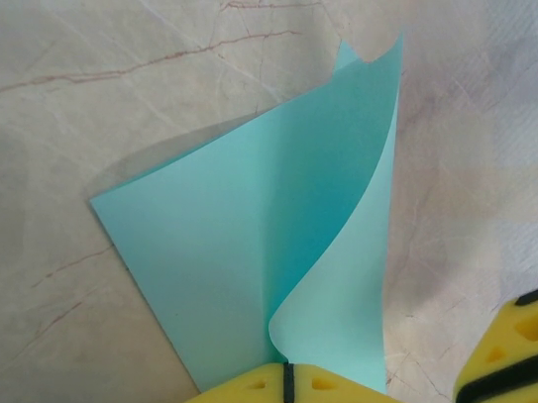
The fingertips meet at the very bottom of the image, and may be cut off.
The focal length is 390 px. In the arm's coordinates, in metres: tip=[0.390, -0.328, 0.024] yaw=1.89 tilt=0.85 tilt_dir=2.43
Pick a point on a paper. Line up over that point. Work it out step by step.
Paper: pixel (242, 247)
Where the gripper would land: (278, 380)
Offset right in the picture ≈ -0.012 m
Offset up in the picture ≈ 0.034 m
Picture right, in the arm's axes = (cos(yaw), sin(yaw)) = (cos(1.89), sin(1.89)) = (-0.314, 0.949)
Picture up, in the arm's axes = (-sin(yaw), cos(yaw)) = (-0.949, -0.314)
Move = offset right × picture right + offset up × picture up = -0.012 × (-0.314, 0.949) + 0.034 × (-0.949, -0.314) = (-0.028, -0.022) m
New position = tip + move = (0.390, -0.328) + (-0.028, -0.022) = (0.362, -0.350) m
Length of the move = √((-0.028)² + (-0.022)²) = 0.036 m
Lined up to begin with (within 0.02 m)? 0.036 ≥ 0.02, so no
